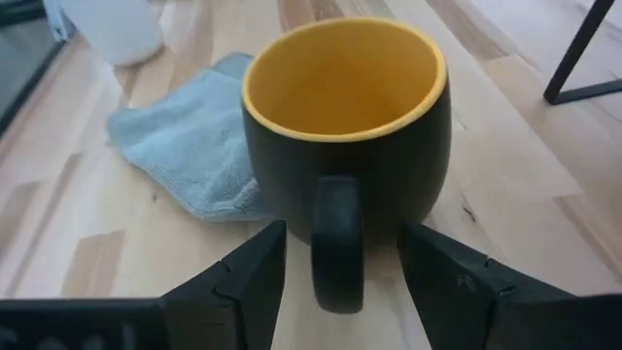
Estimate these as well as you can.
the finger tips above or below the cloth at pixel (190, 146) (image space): below
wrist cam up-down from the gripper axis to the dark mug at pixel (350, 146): 1.1 in up
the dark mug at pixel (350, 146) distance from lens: 4.3 in
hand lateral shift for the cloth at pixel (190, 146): 4.2 in left
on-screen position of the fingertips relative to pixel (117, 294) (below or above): above
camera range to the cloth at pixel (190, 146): 9.8 in
